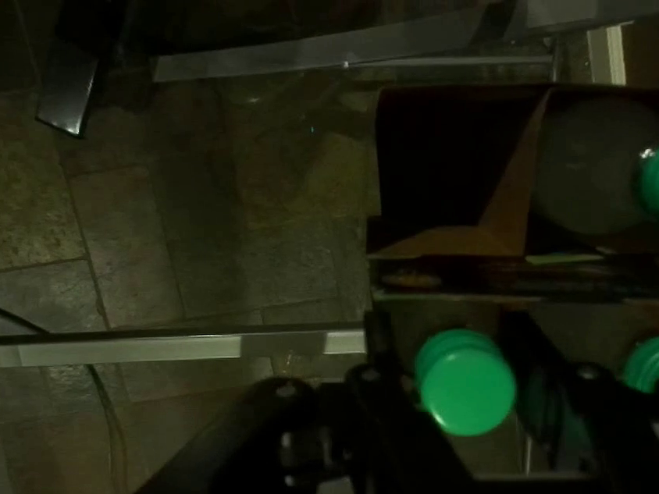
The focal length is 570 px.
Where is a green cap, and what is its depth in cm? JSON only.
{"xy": [464, 377], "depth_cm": 14.9}
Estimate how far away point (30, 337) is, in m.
0.351
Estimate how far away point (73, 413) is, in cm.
118.3
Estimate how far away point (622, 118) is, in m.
0.172
